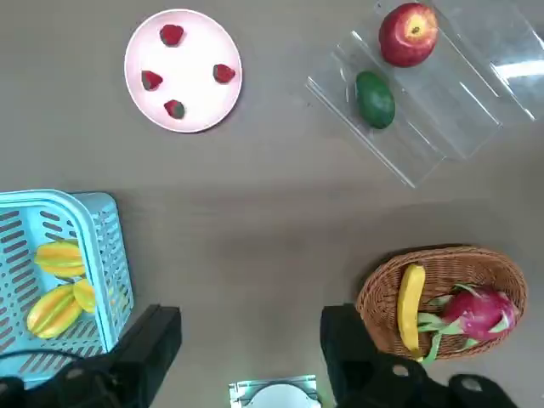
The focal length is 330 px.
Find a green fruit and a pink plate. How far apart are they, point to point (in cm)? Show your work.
Green fruit: pixel (374, 99), depth ≈ 52.5 cm
Pink plate: pixel (183, 70), depth ≈ 57.0 cm
Offset in the image plane ≈ 32.6 cm
Depth offset = 57.0 − 52.5 = 4.5 cm
Total distance = √(offset in the image plane² + depth offset²) = √(32.6² + 4.5²) = 32.9 cm
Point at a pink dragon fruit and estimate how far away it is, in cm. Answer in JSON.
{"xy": [478, 310], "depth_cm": 61.7}
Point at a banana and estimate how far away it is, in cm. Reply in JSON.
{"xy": [410, 305], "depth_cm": 65.3}
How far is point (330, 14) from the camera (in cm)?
56.8
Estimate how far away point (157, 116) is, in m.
0.579
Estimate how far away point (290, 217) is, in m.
0.651
